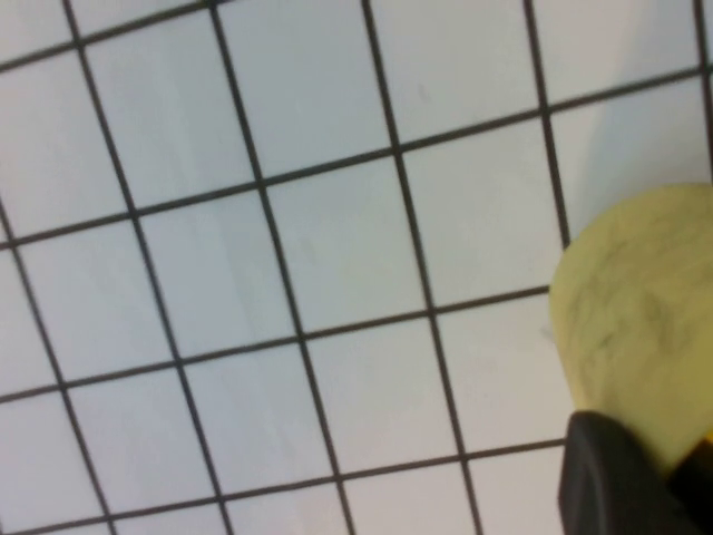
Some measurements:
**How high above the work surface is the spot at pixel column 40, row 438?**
0.0 cm

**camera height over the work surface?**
19.4 cm

